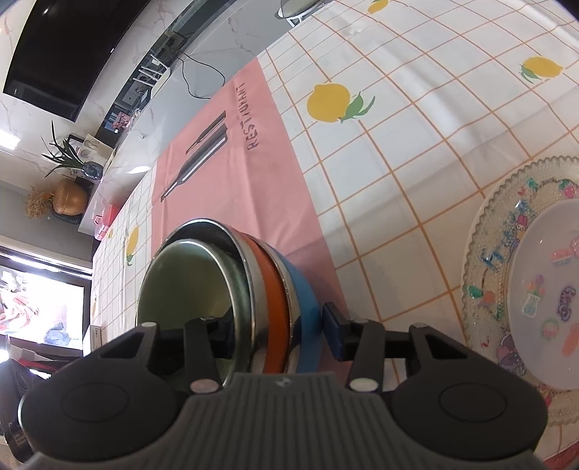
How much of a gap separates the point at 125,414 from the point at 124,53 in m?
1.803

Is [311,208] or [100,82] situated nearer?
[311,208]

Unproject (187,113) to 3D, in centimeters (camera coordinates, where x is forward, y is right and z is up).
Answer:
(138.0, -56.2, 75.9)

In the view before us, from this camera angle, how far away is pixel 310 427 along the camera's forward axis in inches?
1.70

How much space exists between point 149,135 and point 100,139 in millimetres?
543

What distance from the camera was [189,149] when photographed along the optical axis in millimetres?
405

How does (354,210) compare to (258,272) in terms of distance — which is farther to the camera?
(354,210)

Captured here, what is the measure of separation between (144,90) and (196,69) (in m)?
0.445

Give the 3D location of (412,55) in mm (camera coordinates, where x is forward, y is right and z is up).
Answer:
(188, 120, 177)

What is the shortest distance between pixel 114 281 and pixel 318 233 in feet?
1.671

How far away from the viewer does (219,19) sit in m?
1.010

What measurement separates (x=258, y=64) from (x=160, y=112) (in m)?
1.272

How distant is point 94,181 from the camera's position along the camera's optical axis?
5.799 ft

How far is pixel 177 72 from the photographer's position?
3.701 ft

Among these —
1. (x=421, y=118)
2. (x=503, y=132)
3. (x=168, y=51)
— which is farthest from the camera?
(x=168, y=51)

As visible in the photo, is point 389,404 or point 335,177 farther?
point 335,177

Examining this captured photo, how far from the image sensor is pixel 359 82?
0.220 metres

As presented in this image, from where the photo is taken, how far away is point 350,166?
206mm

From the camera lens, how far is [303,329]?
4.64 inches

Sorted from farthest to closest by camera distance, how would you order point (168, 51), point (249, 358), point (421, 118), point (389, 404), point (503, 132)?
point (168, 51) → point (421, 118) → point (503, 132) → point (249, 358) → point (389, 404)

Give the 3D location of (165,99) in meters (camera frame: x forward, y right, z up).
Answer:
(1.256, -0.660, 0.804)

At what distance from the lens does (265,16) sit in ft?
3.140

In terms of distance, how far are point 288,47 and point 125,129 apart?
65.66 inches
